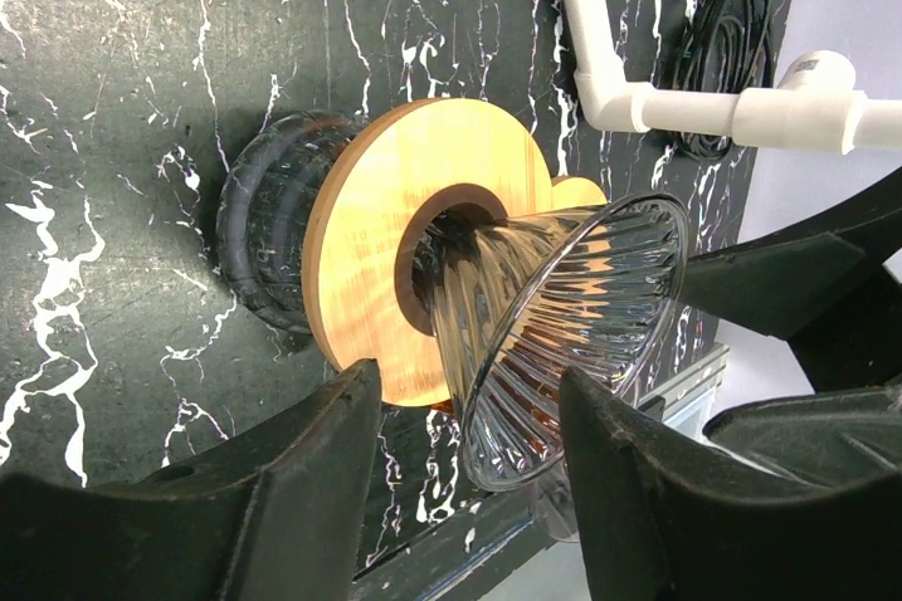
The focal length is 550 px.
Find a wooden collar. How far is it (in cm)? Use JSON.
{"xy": [381, 238], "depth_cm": 18.2}
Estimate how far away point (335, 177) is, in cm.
16.9
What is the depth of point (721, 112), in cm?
34.9
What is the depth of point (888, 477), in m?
0.035
